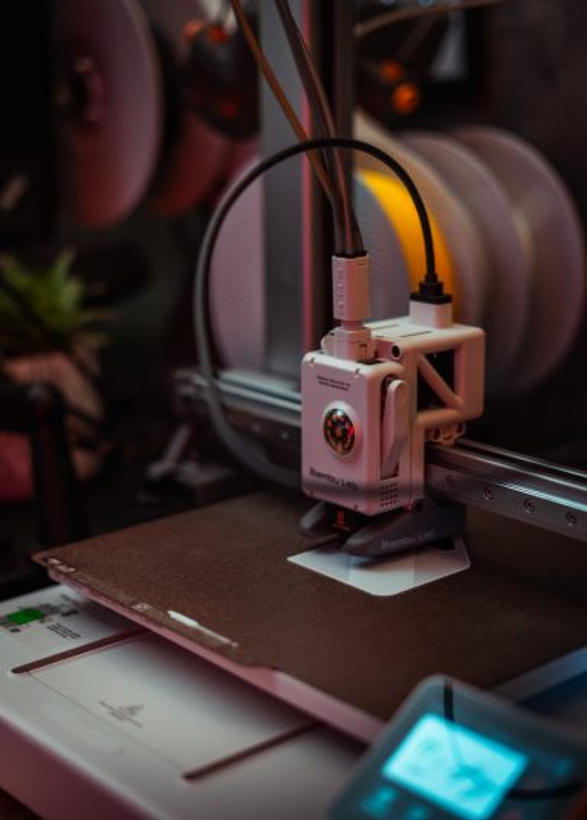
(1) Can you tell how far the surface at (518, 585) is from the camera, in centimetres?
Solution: Close to 86.3 centimetres.
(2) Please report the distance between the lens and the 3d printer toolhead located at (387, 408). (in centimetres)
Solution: It's roughly 85.0 centimetres from the lens.
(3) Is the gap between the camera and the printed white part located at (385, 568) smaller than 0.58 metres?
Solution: Nope.
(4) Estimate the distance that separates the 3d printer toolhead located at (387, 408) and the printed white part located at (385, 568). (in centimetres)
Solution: They're about 7.8 centimetres apart.
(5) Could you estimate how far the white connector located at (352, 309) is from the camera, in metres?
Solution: Around 0.856 metres.
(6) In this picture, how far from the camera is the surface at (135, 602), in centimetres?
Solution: That's 85.2 centimetres.
